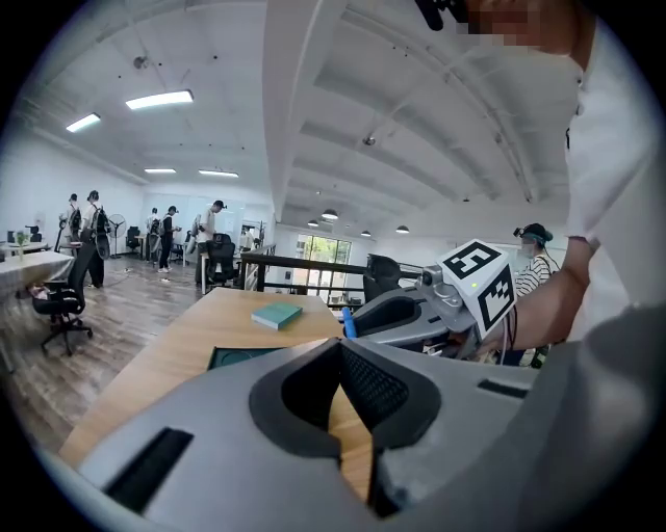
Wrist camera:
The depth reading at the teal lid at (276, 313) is 2.4 ft.
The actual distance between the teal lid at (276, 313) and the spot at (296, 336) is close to 0.6 ft.
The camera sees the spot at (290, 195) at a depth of 18.9 ft.
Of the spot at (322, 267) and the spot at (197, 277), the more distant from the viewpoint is the spot at (197, 277).
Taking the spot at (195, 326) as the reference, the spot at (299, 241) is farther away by 17.6 ft.
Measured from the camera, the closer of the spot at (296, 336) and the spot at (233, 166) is the spot at (296, 336).
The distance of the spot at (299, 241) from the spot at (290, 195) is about 6.1 ft.
